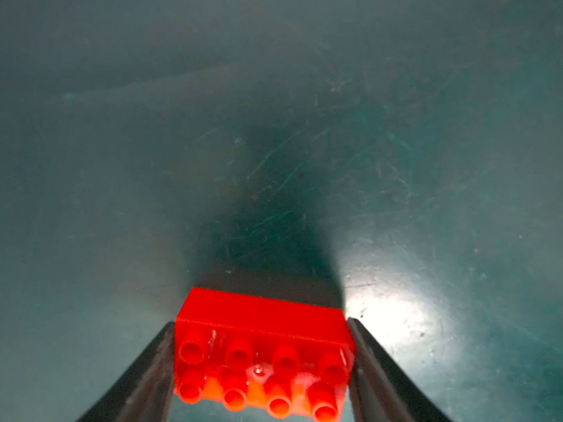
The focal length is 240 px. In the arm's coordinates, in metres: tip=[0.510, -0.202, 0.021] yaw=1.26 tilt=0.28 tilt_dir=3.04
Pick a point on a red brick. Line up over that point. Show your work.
Red brick: at (263, 350)
Spot straight below the gripper: (260, 339)
Gap right in the picture ≈ 0.002 m
Gap up in the picture ≈ 0.008 m (measured parallel to the ground, though from here the point appears below the landing spot)
Picture right, in the arm's axes = (cos(yaw), sin(yaw)) = (cos(1.26), sin(1.26)) = (0.306, 0.952)
Picture up, in the arm's axes = (-sin(yaw), cos(yaw)) = (-0.952, 0.306)
Move = gap right · picture right + gap up · picture up = 0.002 · (0.306, 0.952) + 0.008 · (-0.952, 0.306) = (-0.007, 0.004) m
Target = tip + move = (0.510, -0.202) + (-0.007, 0.004) = (0.503, -0.198) m
Length of the move = √((-0.007)² + 0.004²) = 0.008 m
Lined up before moving (within 0.02 m)? 0.008 < 0.02, so yes
